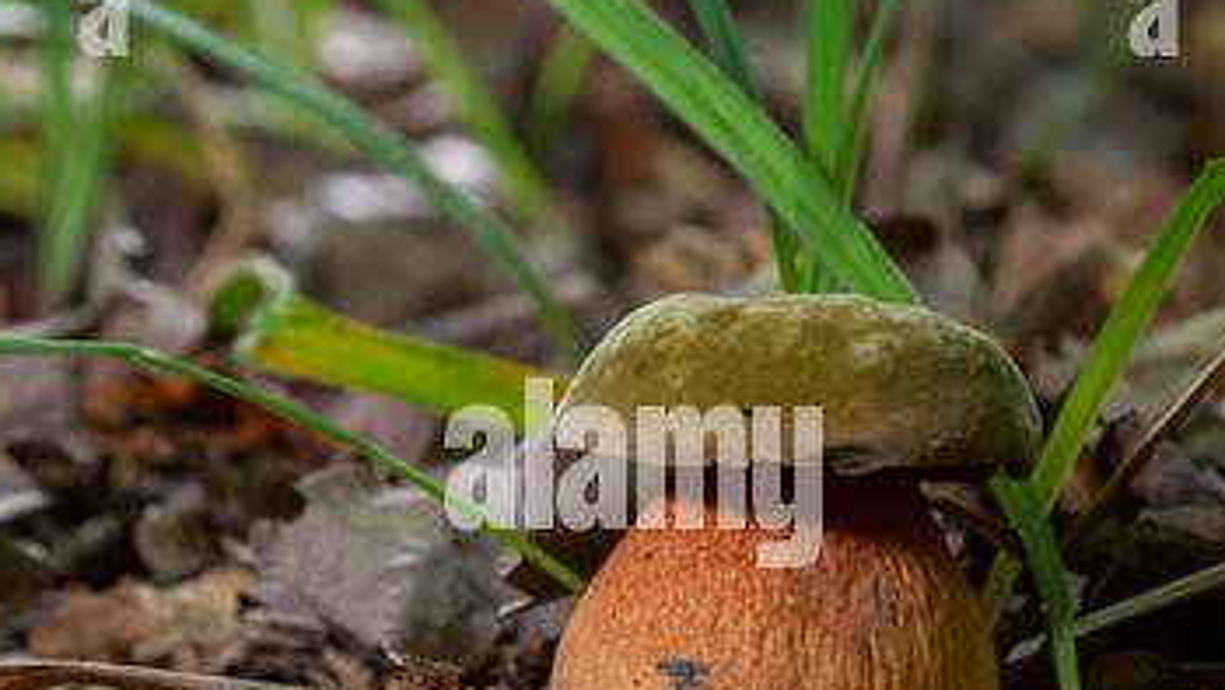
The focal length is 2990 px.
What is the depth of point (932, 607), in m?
0.471
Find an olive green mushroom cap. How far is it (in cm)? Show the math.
Position in the image: (827, 369)
Edges: (600, 345), (1037, 411)
Apparent size = sqrt((1037 - 600)**2 + (411 - 345)**2) = 442 px
Physical size ~ 6.6 cm
Distance = focal length * physical size / apparent size = 2990 * 6.6 / 442 = 44.6 cm
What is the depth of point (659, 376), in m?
0.443
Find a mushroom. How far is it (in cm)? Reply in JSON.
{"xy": [838, 618], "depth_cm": 46.7}
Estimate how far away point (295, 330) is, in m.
0.574
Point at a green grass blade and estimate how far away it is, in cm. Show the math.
Position in the image: (358, 348)
Edges: (211, 302), (558, 390)
Apparent size = sqrt((558 - 211)**2 + (390 - 302)**2) = 358 px
Physical size ~ 6.8 cm
Distance = focal length * physical size / apparent size = 2990 * 6.8 / 358 = 56.8 cm
